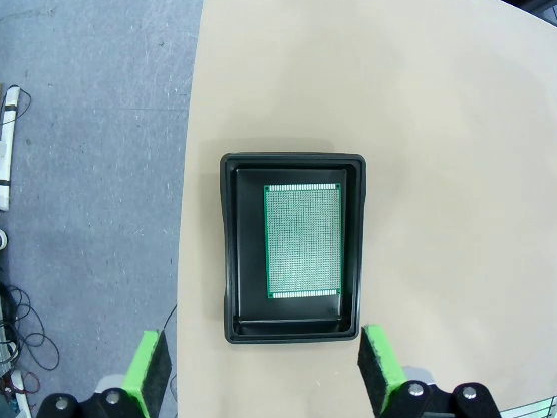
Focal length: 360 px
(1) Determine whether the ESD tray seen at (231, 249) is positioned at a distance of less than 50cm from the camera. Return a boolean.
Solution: true
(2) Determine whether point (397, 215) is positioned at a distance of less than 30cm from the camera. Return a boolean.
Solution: false
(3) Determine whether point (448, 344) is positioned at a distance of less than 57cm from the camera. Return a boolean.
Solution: true
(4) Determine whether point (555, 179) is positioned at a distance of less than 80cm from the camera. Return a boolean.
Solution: true
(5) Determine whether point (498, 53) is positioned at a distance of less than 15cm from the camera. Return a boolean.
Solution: false
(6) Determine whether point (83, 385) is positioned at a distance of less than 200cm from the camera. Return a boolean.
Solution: true
